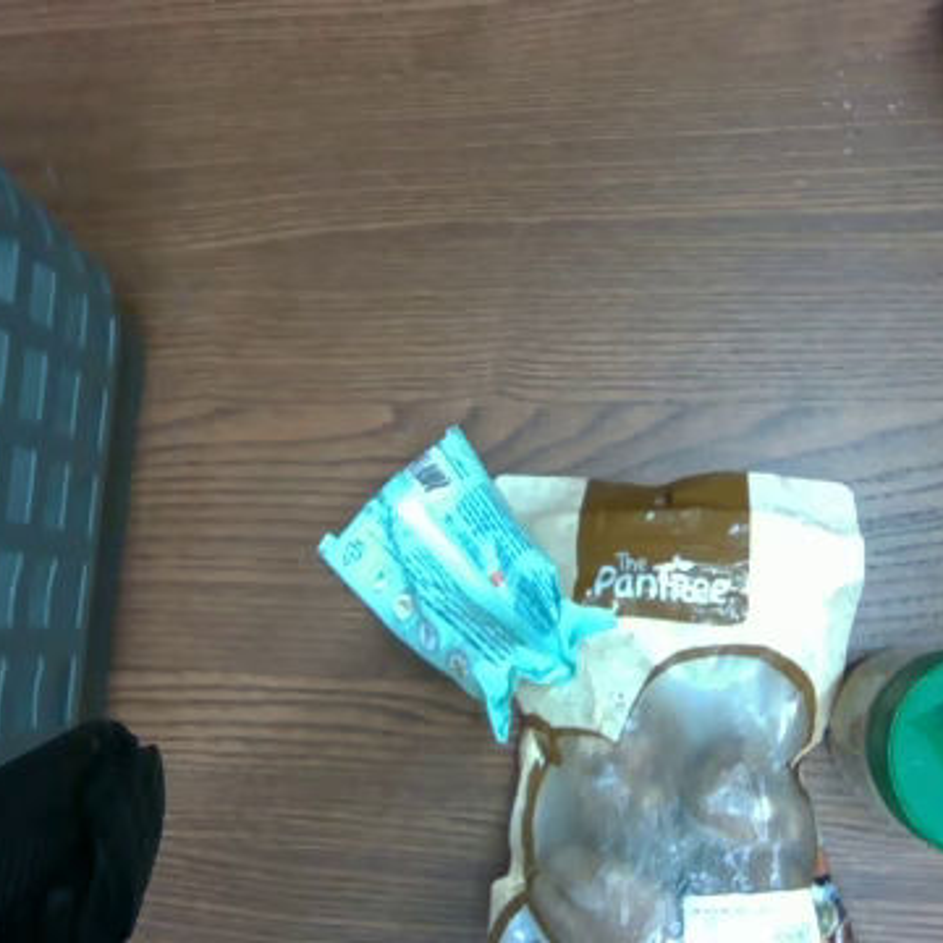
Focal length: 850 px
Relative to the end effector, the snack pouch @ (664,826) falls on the right.
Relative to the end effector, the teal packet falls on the left.
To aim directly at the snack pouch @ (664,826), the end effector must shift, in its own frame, down.
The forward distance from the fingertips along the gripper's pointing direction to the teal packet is 8.5 in.
